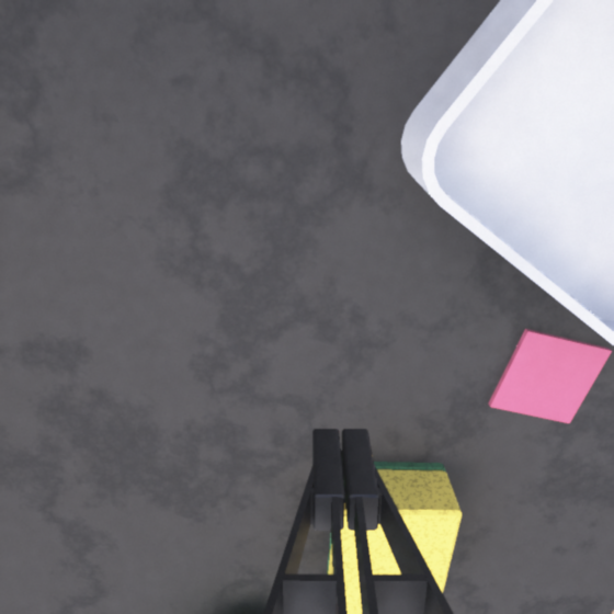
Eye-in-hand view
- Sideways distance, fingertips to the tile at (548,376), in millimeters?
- For the tile at (548,376): 124 mm to the right.
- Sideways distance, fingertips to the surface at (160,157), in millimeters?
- For the surface at (160,157): 77 mm to the left.
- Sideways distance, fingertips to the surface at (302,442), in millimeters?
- For the surface at (302,442): 14 mm to the left.
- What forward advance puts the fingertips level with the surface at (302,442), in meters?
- Around 0.124 m to go.
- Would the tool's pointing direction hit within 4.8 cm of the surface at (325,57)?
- no
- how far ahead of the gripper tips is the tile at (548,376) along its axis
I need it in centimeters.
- 12.2 cm along the approach axis.
